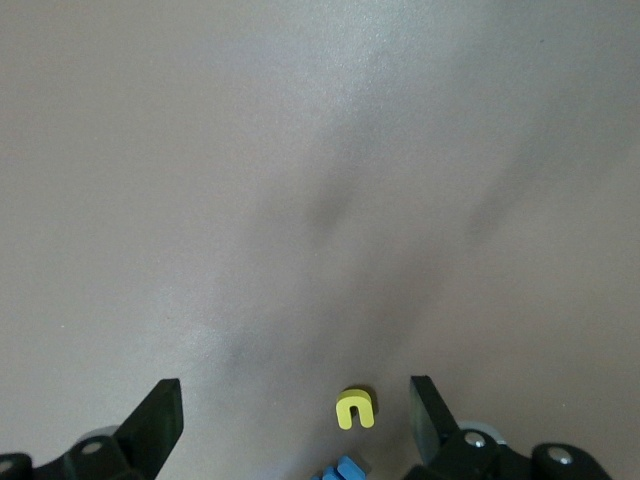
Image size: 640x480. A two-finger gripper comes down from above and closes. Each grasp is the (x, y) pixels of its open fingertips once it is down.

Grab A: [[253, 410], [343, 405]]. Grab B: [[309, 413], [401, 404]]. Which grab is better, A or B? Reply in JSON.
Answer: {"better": "B", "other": "finger_hits_object"}

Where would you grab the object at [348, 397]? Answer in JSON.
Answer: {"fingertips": [[321, 410], [388, 402]]}

